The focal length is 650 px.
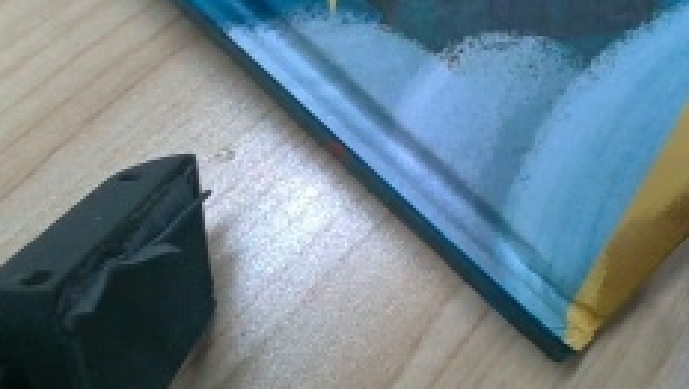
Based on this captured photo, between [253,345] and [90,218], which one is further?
[253,345]

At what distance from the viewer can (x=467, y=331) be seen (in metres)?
0.101

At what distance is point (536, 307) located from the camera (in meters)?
0.097

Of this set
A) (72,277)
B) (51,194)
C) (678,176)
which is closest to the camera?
(72,277)

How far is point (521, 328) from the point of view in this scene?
0.331ft

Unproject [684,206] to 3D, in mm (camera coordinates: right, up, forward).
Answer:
(50, -2, 90)

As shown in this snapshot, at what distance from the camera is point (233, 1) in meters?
0.121

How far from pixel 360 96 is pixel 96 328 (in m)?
0.054

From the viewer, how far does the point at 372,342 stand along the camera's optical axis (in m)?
0.101

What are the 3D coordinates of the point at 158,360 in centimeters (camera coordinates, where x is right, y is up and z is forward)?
(-2.2, -2.0, 7.9)

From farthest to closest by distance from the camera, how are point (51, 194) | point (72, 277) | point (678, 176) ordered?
1. point (51, 194)
2. point (678, 176)
3. point (72, 277)

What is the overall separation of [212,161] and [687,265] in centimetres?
8.4

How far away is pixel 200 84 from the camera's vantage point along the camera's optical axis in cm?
12.0

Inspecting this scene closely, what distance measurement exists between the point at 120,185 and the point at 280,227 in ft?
0.101

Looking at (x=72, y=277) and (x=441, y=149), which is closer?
(x=72, y=277)

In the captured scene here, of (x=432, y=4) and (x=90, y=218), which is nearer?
(x=90, y=218)

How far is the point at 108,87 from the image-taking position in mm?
119

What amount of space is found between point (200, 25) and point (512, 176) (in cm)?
6.6

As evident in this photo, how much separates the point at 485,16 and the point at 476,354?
5.3cm

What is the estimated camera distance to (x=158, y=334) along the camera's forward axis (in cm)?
7.9

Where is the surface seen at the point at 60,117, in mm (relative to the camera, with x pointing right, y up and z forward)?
(-48, 13, 117)

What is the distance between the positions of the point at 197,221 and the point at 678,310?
0.257 ft

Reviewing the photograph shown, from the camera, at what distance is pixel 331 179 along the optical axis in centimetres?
11.2
